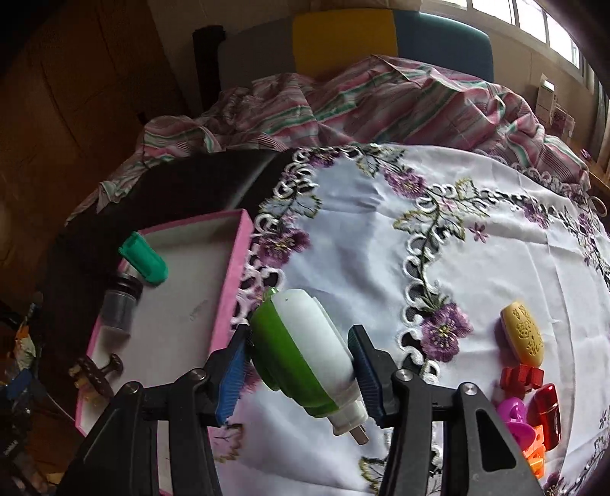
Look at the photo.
From the lens, the spot at [168, 154] is about 52.8 centimetres away.
The white floral tablecloth at [477, 267] lies at roughly 20.4 centimetres from the camera.
The spot at [328, 165] lies at roughly 33.9 centimetres from the camera.
